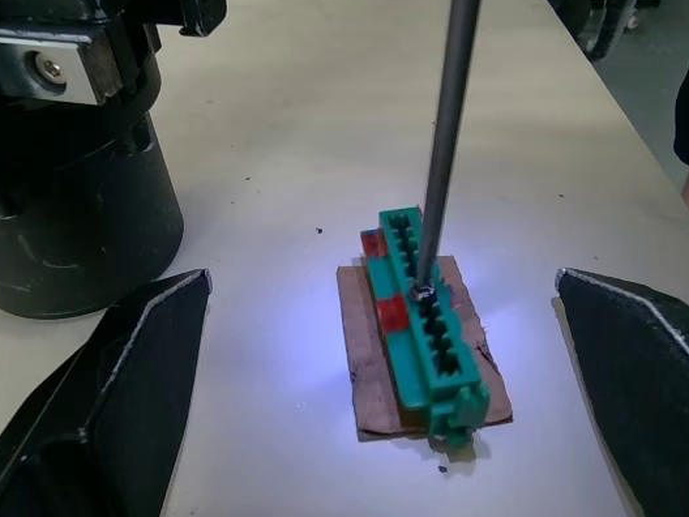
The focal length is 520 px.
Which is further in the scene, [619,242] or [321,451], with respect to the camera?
[619,242]

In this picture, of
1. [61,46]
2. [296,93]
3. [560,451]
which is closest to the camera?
[61,46]

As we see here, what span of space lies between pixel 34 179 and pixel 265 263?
2.06 inches

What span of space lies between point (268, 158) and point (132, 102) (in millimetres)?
64

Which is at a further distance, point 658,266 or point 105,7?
point 658,266

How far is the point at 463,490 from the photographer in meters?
0.09

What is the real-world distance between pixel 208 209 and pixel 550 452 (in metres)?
0.10

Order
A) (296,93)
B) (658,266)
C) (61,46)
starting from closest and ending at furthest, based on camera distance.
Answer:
(61,46) → (658,266) → (296,93)

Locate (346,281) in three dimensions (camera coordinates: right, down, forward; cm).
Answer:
(0.0, 0.5, 11.7)

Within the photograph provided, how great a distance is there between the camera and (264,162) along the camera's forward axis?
15.1 centimetres

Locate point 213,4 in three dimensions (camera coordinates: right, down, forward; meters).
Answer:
(-0.023, -0.044, 0.089)

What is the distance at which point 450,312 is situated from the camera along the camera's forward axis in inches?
3.76

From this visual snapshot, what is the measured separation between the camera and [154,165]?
109mm

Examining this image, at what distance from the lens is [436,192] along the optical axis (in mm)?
78

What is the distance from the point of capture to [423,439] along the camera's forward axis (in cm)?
9.2

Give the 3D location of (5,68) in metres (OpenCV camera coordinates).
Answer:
(-0.046, -0.026, 0.070)

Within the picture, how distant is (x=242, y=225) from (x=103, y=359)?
6.9cm

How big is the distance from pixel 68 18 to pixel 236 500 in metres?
0.08

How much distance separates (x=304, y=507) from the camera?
85 millimetres

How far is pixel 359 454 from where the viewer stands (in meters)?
0.09

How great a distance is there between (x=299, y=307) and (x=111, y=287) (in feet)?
0.13

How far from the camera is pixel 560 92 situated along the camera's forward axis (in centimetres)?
17.9

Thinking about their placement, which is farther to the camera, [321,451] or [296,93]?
[296,93]
